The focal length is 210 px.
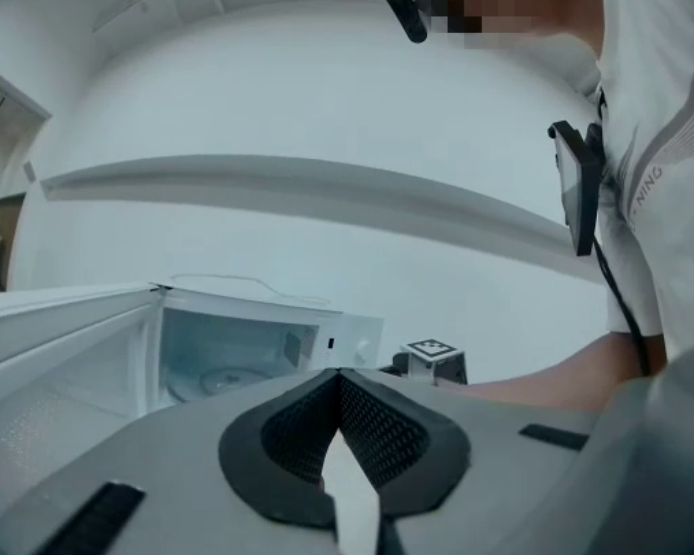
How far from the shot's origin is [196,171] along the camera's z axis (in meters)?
0.757

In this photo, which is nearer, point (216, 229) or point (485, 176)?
point (485, 176)

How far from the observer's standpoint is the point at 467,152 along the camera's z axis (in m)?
0.657

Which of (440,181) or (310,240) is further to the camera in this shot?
(310,240)

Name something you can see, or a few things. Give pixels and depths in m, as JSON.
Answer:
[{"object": "plate", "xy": [226, 381], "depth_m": 0.417}]

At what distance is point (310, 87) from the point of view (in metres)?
0.659

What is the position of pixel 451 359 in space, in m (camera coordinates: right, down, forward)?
(0.131, 0.104, 0.239)

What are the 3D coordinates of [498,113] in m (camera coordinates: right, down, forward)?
(0.736, -0.768, 0.691)

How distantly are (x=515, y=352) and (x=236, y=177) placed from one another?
147.0 centimetres

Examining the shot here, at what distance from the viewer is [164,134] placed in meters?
0.626

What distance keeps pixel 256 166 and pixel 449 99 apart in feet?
2.908

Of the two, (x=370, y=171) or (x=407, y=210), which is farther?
(x=407, y=210)

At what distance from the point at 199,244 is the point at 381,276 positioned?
2.532 ft

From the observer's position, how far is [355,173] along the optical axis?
2.245ft

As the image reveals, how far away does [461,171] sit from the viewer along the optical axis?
648 millimetres

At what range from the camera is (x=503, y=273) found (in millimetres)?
787

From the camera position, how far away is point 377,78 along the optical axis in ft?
2.216

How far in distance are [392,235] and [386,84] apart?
2.192 feet
